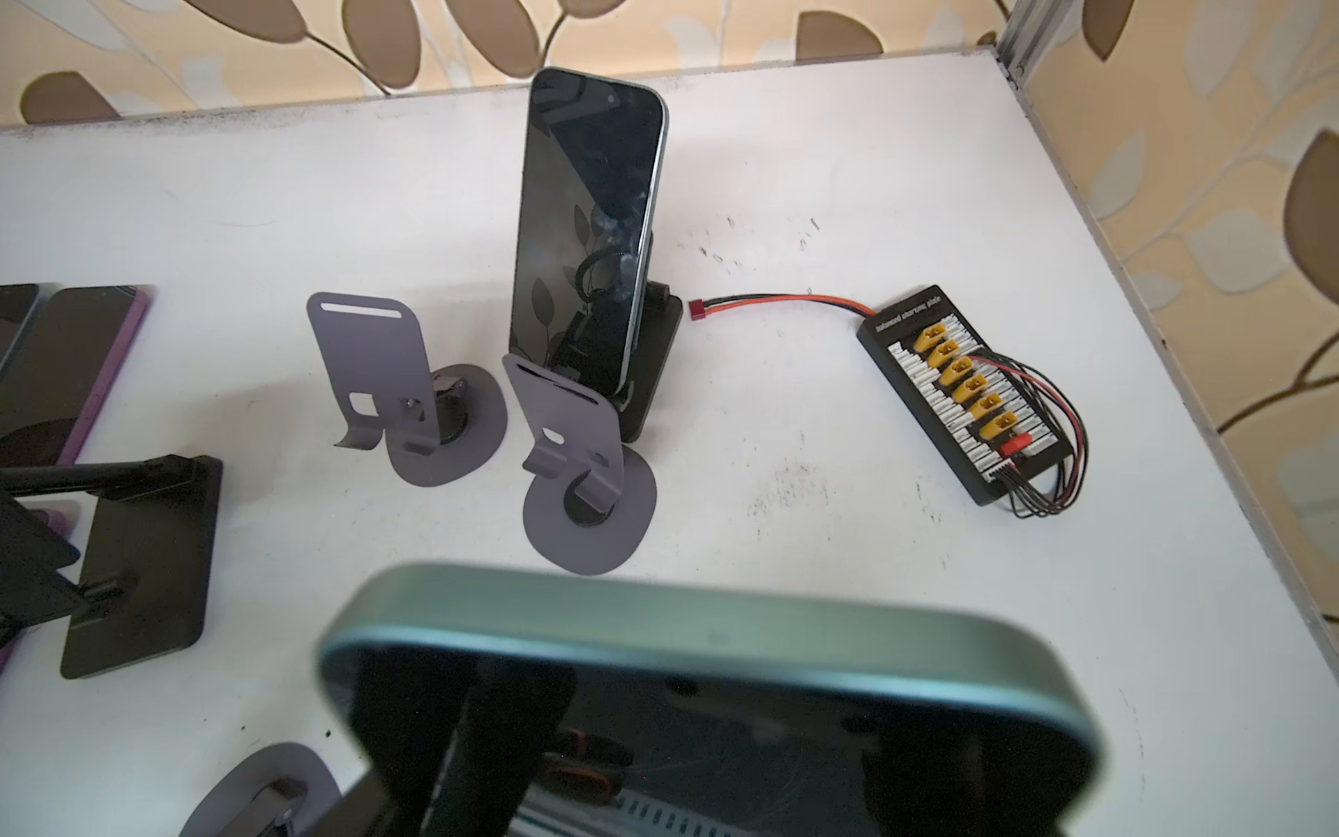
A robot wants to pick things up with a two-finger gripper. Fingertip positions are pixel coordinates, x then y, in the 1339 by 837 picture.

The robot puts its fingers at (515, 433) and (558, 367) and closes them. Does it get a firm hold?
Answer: Yes

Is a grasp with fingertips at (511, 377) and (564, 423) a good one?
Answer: No

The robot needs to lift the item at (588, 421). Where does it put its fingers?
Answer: [[484, 391], [651, 440]]

